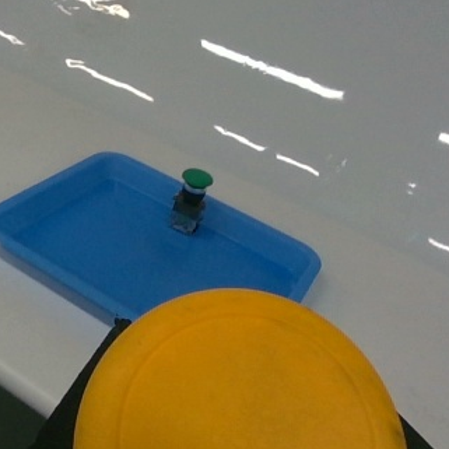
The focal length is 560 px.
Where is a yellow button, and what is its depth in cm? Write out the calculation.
Location: (237, 423)
Edges: (79, 416), (396, 416)
Apparent size = 396 - 79 = 317 px
Physical size ~ 4.0 cm
Depth = focal length * physical size / apparent size = 560 * 4.0 / 317 = 7.1 cm
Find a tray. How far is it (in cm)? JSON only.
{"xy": [90, 228], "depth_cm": 65.8}
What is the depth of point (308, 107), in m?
0.81
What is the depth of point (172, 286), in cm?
60.6
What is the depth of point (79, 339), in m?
0.52
